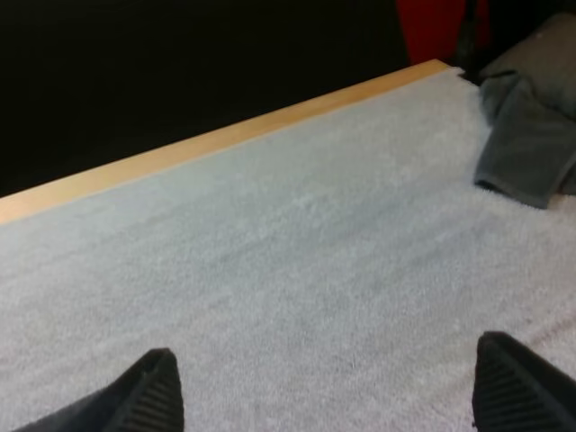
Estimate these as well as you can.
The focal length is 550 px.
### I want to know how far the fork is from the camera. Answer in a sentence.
I don't see any fork in this image.

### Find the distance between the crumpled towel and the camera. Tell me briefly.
Depth: 24.8 inches.

